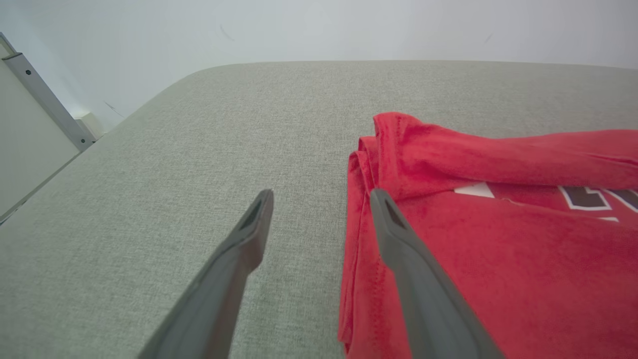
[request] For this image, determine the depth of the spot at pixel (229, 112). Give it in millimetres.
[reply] It's roughly 266 mm from the lens.
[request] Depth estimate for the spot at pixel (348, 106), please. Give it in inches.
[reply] The spot at pixel (348, 106) sits about 9.9 in away.
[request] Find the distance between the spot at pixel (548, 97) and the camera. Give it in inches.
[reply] The depth is 9.6 in.
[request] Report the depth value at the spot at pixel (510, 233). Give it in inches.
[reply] Close to 5.7 in.
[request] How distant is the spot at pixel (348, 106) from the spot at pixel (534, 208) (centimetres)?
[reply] About 17.8 cm apart.
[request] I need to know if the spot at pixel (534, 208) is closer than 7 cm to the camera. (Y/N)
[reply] N
